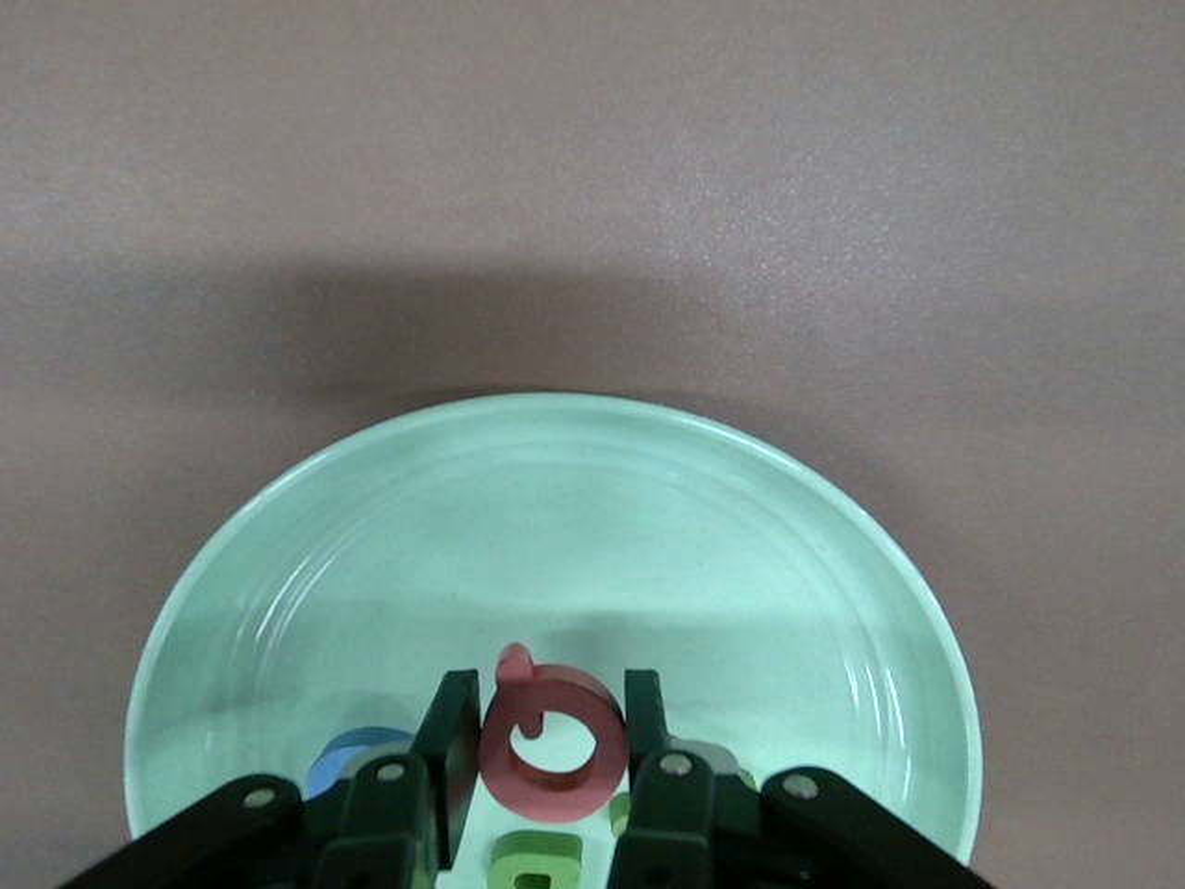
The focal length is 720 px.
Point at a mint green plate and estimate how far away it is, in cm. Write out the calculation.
Pixel: (615, 536)
Edges: (165, 608), (952, 633)
Span in pixels = sqrt((952 - 165)^2 + (633 - 608)^2) = 787 px
Real span ≈ 17.2 cm
Depth = focal length * real span / span in pixels = 720 * 17.2 / 787 = 15.7 cm
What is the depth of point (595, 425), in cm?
15.5
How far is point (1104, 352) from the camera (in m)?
0.168
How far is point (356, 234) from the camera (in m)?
0.162
